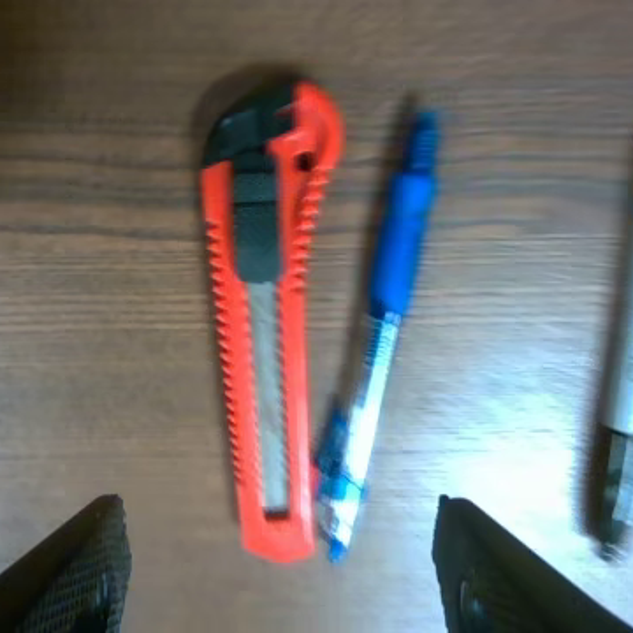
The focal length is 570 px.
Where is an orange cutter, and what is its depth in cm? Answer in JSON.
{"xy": [273, 150], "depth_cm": 15.2}
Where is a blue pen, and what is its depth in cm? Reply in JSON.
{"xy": [350, 436], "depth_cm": 18.3}
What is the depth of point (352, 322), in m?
0.176
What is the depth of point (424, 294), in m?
0.173
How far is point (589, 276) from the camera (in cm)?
17.2
